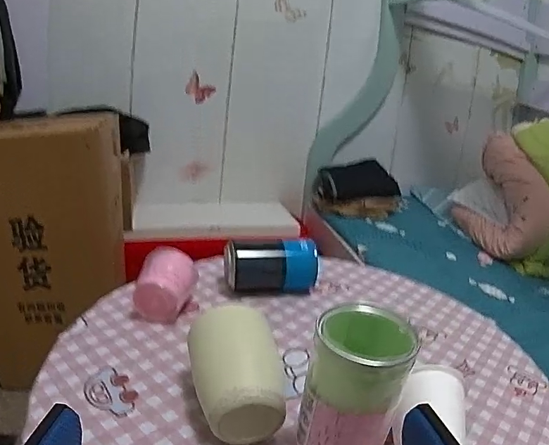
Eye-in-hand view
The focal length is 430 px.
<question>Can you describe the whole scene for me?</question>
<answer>A round table with a pink-and-white checked cover fills the foreground, with a few cups and cylindrical containers on it. A big brown cardboard box with Chinese characters stands on the left, and a bed with teal bedding is on the right. Behind them is a pale panelled wall decorated with butterflies.</answer>
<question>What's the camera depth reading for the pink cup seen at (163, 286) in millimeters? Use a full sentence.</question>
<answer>Measured from the camera, the pink cup seen at (163, 286) is 456 millimeters away.</answer>
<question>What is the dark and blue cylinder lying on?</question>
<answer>It is lying on the round table with the checked cover.</answer>
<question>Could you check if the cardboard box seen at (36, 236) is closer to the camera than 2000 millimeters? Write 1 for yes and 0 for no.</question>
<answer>1</answer>
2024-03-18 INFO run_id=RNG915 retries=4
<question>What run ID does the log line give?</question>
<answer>The run ID is RNG915.</answer>
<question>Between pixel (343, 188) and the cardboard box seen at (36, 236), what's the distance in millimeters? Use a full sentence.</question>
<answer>Measured in 3D, the distance from pixel (343, 188) to the cardboard box seen at (36, 236) is 1150 millimeters.</answer>
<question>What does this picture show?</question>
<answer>It shows a round table with a pink-and-white checked cover holding several cups and a can-like cylinder, with a cardboard box and a bed nearby.</answer>
